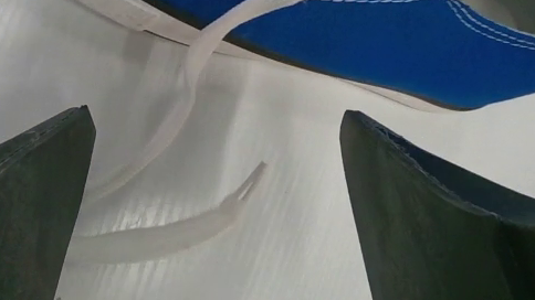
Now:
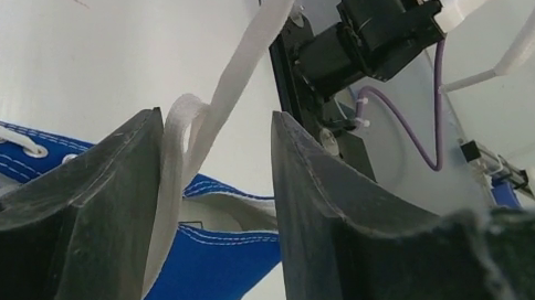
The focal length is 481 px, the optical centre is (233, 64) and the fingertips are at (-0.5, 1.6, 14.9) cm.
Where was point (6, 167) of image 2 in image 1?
out of view
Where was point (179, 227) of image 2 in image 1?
out of view
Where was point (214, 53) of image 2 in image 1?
out of view
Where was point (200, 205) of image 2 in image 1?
out of view
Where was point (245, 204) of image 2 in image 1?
out of view
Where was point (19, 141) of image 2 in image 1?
out of view
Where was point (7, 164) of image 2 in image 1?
out of view
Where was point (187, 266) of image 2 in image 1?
[436, 45]
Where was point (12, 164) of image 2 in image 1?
out of view
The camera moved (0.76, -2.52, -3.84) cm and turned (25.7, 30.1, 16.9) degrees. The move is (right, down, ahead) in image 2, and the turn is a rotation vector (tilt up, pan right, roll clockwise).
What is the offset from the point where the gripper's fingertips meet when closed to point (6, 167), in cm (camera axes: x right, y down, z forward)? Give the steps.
Same point in image 1: out of view, so can't triangulate
Estimated depth ≈ 17.6 cm
Right of the camera = (x - centre x) × depth / focal length = (6 - 233) × 17.6 / 481 = -8.3 cm
Down from the camera = (y - centre y) × depth / focal length = (167 - 64) × 17.6 / 481 = 3.8 cm
Offset = (right, down, depth) - fingertips = (-8.3, 3.8, 17.6) - (-0.5, 1.6, 14.9) = (-7.8, 2.2, 2.7) cm
Is that point where the fingertips would close? no
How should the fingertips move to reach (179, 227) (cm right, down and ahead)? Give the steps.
Same point in image 1: out of view, so can't triangulate
Estimated depth ≈ 22.0 cm
Right of the camera = (x - centre x) × depth / focal length = (179 - 233) × 22.0 / 481 = -2.5 cm
Down from the camera = (y - centre y) × depth / focal length = (227 - 64) × 22.0 / 481 = 7.5 cm
Offset = (right, down, depth) - fingertips = (-2.5, 7.5, 22.0) - (-0.5, 1.6, 14.9) = (-2.0, 5.9, 7.1) cm
Is that point where the fingertips would close? no
